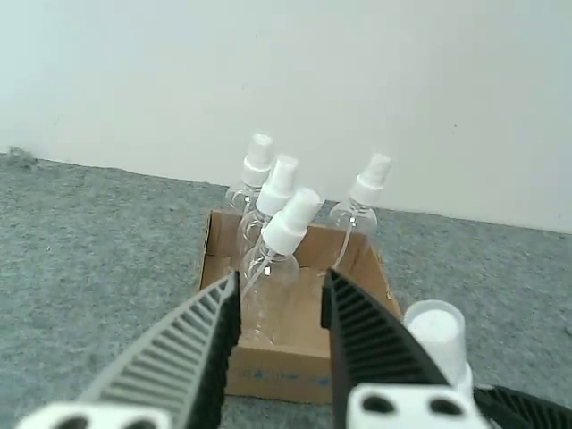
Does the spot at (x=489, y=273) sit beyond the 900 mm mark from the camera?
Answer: no
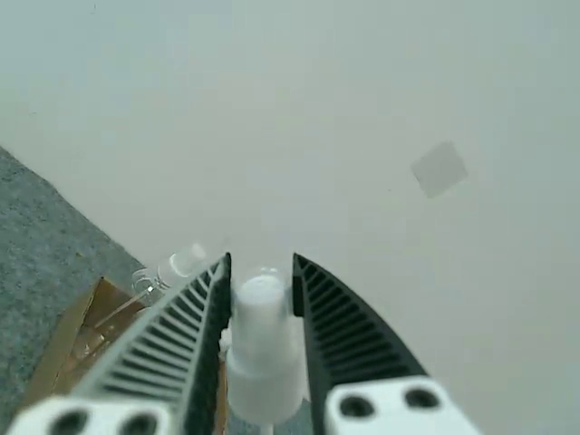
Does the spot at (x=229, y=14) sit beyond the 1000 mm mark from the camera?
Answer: no
